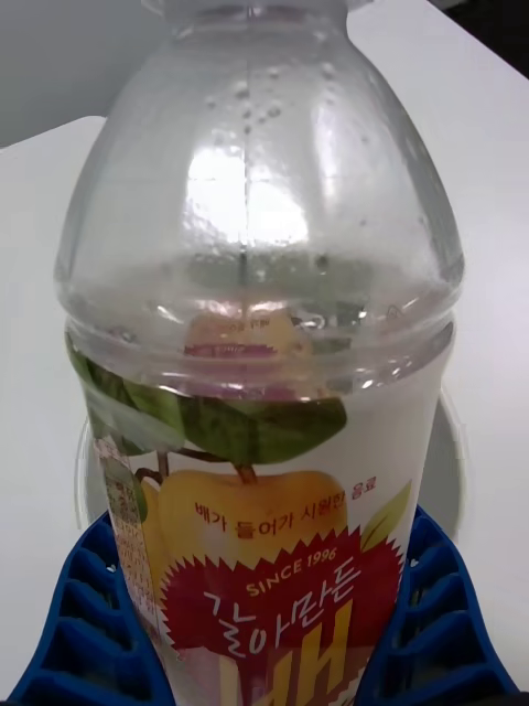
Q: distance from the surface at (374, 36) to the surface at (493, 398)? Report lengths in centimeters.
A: 64.2
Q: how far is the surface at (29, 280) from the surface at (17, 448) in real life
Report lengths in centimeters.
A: 21.0
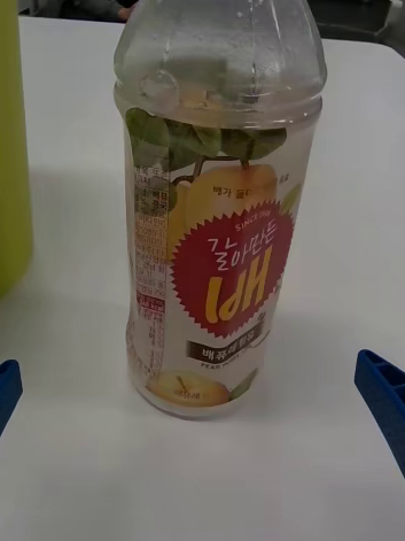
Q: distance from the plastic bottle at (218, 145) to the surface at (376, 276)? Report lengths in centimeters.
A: 20.4
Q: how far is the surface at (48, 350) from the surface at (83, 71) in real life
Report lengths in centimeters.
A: 47.9
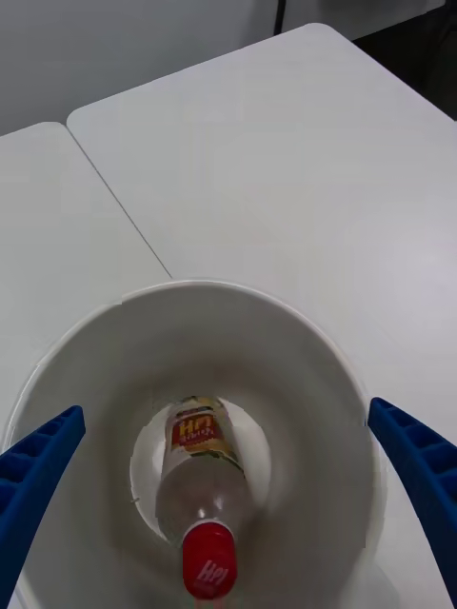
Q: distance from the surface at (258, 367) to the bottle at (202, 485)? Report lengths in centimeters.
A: 10.7
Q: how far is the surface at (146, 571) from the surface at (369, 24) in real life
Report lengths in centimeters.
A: 269.6
